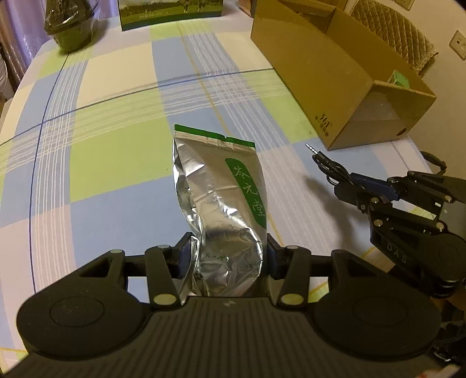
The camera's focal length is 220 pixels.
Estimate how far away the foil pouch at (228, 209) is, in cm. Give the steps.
True size ≈ 5.5 cm
Endpoints: (182, 212), (266, 207)
Size in the image = √((266 − 182)² + (212 − 207)²) = 84 px
Distance = focal length × true size ÷ size in the image = 220 × 5.5 ÷ 84 = 14.4 cm
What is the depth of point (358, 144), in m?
0.29
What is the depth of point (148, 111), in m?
0.28
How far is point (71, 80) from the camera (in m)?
0.30
